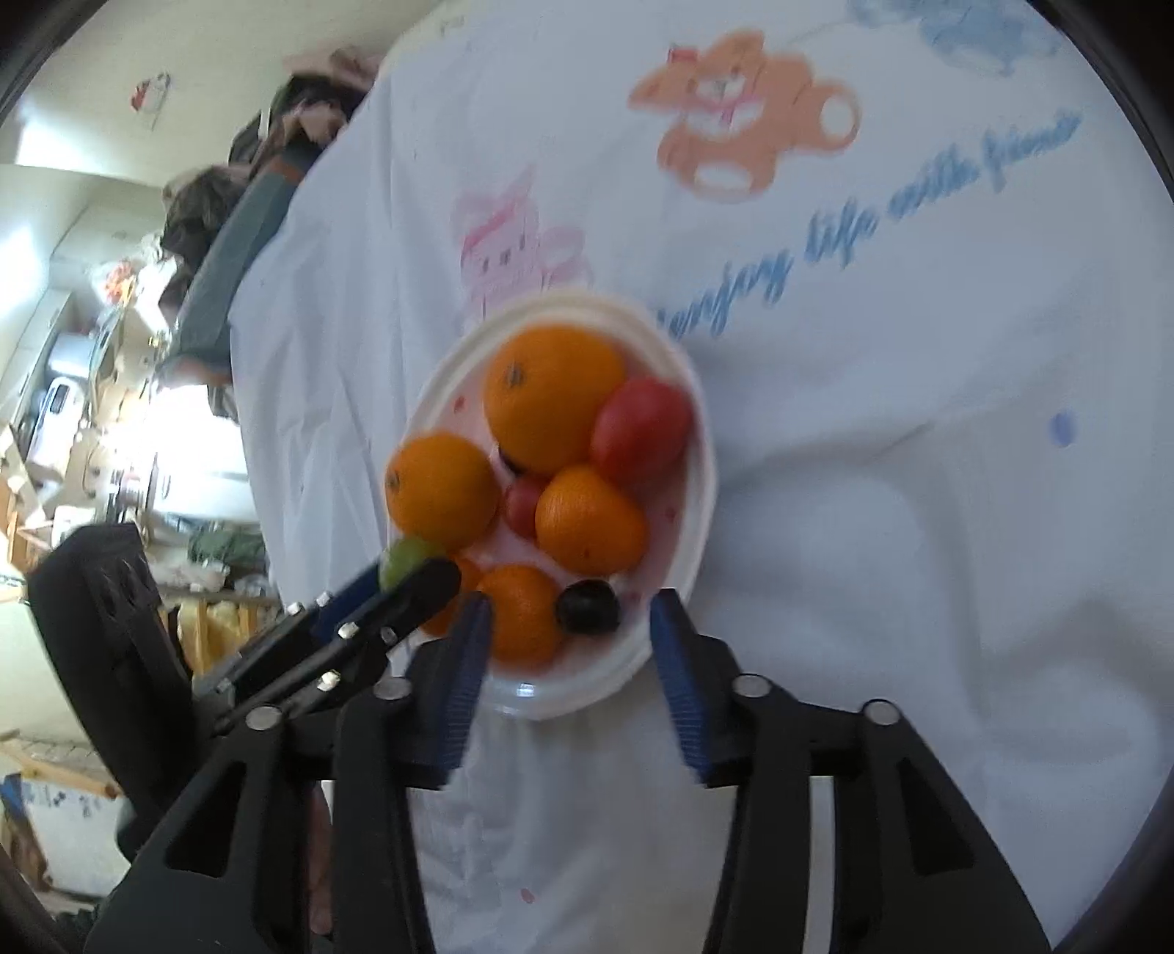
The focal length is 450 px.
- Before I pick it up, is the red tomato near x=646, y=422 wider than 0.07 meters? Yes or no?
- no
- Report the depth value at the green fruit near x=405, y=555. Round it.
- 0.17 meters
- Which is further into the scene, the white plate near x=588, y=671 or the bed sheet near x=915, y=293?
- the white plate
